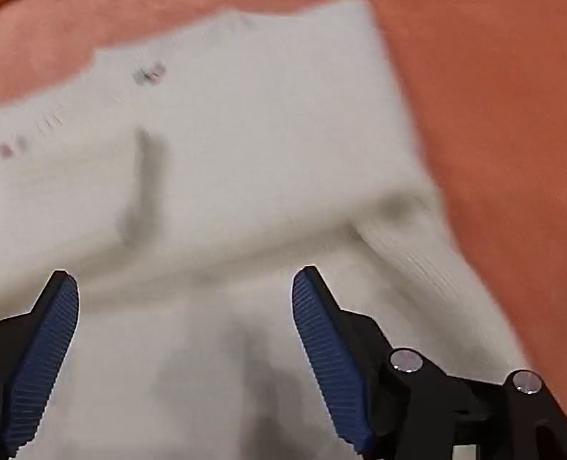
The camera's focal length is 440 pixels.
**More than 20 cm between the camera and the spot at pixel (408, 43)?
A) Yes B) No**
A

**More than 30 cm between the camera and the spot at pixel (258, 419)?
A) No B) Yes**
A

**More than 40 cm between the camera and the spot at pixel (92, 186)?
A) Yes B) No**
B

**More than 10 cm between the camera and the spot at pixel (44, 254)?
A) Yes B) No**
A

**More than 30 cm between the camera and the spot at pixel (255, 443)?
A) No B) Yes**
A

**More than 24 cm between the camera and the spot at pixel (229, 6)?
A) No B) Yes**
B

